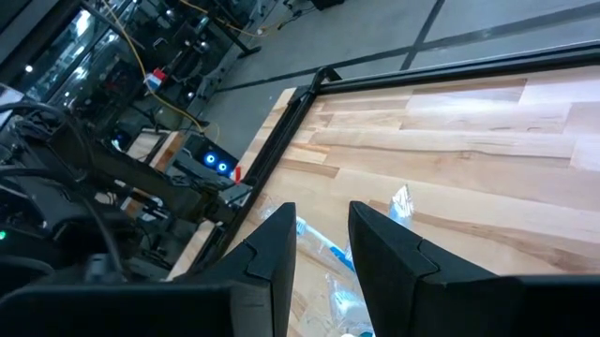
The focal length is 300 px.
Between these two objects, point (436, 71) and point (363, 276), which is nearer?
point (363, 276)

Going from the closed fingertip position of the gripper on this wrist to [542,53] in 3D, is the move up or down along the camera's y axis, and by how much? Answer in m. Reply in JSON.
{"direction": "up", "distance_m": 0.164}

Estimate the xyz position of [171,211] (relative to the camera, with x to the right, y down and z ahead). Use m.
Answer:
(-0.244, 0.086, 0.582)

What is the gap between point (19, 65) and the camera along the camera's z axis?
3.354 metres

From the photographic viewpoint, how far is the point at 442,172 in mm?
415

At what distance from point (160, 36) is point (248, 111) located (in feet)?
5.385

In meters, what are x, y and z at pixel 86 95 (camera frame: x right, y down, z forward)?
(-2.549, -0.859, 3.635)

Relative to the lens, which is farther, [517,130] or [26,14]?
[26,14]

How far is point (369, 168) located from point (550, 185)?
0.797 ft

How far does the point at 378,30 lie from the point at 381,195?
246.5cm

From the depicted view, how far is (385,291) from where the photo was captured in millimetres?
75

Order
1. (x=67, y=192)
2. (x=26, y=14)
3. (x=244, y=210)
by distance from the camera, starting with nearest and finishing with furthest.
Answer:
(x=67, y=192)
(x=244, y=210)
(x=26, y=14)

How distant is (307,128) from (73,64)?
4.122 meters

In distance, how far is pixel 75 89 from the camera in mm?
3604

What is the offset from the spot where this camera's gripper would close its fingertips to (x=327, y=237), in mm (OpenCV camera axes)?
(36, 96, 385)

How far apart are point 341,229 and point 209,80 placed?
4691 millimetres

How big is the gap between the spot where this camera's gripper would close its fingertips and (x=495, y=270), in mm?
294

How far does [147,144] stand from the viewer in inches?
66.43

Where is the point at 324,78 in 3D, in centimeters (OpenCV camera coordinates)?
(6.5, -21.8, 75.4)

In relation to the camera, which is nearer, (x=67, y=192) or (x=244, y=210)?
(x=67, y=192)

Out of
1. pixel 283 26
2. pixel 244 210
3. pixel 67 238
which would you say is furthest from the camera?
pixel 283 26

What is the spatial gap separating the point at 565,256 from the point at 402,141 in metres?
0.260

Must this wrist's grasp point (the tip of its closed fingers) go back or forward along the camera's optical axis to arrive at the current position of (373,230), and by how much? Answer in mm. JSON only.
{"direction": "back", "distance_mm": 29}

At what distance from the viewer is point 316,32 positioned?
344.3 cm

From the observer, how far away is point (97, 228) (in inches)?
11.76

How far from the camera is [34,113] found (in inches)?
15.97

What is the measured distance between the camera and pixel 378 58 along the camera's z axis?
2329 mm
